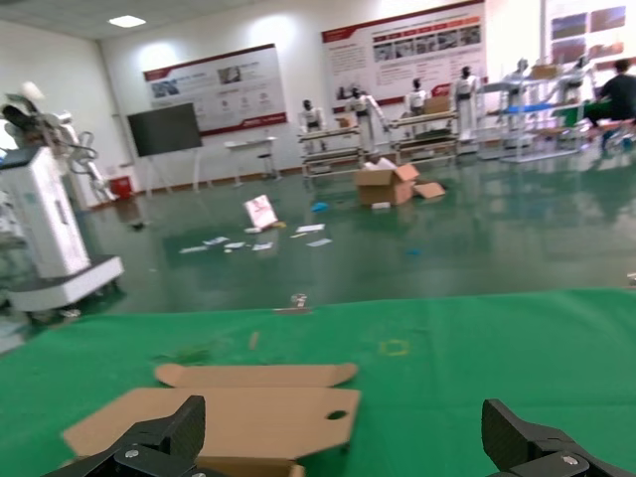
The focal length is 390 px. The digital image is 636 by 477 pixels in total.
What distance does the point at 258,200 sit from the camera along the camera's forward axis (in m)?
4.136

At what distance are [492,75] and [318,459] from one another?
24.271 ft

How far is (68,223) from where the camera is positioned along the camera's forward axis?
2.866 metres

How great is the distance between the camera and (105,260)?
3040 mm

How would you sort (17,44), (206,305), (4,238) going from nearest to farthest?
(206,305)
(4,238)
(17,44)

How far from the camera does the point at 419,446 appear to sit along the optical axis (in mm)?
406

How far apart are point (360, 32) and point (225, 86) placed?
2.731 m

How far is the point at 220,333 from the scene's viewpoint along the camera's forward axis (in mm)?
708

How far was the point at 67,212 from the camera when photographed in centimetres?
287.1

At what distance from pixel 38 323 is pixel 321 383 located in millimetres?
2951

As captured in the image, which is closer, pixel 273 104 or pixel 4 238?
pixel 4 238

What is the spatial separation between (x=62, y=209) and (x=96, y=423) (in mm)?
2908

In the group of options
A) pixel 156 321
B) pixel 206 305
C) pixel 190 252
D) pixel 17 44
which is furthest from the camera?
pixel 17 44

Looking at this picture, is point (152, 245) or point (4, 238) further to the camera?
point (4, 238)

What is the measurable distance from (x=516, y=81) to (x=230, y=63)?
5.015 metres

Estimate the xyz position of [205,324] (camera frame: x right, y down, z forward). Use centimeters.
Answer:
(-22.2, 16.1, 75.2)

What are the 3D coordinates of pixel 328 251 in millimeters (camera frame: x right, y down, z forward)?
(72, 94, 3384)

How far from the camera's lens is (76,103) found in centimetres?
730.9

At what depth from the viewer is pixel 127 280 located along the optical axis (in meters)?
3.371

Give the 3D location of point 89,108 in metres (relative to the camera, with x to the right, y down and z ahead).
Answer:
(-4.488, -2.579, 7.515)

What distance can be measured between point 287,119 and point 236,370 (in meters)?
7.387

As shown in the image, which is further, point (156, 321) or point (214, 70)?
point (214, 70)

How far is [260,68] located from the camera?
7.303m
